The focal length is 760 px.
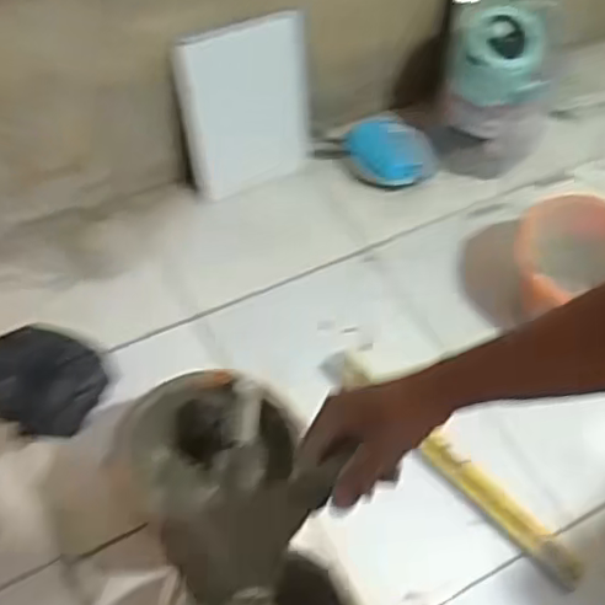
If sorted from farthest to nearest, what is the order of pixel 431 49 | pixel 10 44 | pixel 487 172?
pixel 431 49 → pixel 487 172 → pixel 10 44

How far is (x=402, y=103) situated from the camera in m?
2.198

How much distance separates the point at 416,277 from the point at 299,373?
0.342m

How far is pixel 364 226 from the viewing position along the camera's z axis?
1.776 m

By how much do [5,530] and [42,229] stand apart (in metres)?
0.668

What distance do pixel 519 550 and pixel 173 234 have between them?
96.0 centimetres

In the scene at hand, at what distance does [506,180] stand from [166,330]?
0.896 metres

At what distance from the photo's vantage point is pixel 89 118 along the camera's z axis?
5.335ft

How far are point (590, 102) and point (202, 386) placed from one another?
137.3cm

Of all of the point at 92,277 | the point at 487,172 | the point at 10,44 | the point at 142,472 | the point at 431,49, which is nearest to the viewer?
the point at 142,472

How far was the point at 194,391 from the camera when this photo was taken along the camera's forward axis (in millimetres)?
1246

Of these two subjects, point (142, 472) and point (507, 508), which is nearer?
point (142, 472)

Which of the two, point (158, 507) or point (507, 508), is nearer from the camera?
point (158, 507)

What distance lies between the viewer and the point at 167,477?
1262 millimetres

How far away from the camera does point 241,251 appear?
1.702m

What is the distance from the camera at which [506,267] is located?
165.5 centimetres

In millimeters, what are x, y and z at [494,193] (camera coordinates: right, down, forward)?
(461, -258, 1823)

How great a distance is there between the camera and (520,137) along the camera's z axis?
1.799 meters

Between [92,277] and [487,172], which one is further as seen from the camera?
[487,172]

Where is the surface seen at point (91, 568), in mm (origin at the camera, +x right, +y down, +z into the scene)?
(-342, 434, 1222)

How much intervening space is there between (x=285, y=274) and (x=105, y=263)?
0.386 m

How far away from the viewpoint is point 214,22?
1.554 metres

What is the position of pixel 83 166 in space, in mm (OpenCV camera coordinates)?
(-477, -293, 1702)
